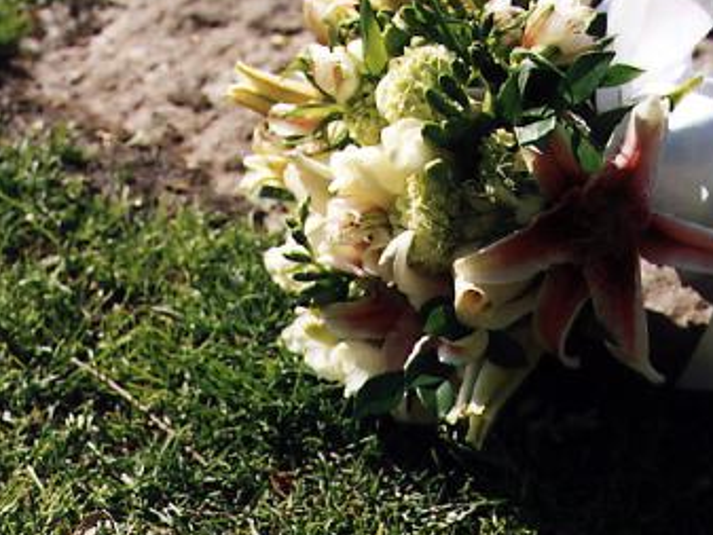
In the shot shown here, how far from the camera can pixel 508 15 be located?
7.52 ft

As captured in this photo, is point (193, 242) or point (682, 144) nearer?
point (682, 144)

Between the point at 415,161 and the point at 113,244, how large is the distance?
0.92m

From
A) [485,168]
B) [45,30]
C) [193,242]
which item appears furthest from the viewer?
[45,30]

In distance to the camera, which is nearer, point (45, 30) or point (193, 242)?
point (193, 242)

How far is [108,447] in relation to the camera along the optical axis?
8.47 feet

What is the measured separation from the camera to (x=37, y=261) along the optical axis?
2943mm

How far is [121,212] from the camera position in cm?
303

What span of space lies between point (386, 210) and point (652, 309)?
608mm

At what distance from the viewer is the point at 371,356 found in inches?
93.0

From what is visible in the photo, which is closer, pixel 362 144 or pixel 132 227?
pixel 362 144

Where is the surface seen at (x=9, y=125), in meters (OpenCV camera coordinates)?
(-0.68, -0.28, 3.30)

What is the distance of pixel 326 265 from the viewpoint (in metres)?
2.38

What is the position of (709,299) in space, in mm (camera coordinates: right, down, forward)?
(549, 50, 2544)

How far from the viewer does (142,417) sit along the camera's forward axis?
8.56 ft

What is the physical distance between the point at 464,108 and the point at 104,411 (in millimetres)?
824

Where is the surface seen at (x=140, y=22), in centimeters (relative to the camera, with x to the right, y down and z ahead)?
(-46, -52, 354)

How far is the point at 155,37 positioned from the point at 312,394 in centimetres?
121

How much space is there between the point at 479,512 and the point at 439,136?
57cm

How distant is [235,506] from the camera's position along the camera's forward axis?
246 cm

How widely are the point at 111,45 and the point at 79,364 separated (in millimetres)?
1013

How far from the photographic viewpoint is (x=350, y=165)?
223 cm

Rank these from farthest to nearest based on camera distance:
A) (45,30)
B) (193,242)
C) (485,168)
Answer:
(45,30), (193,242), (485,168)
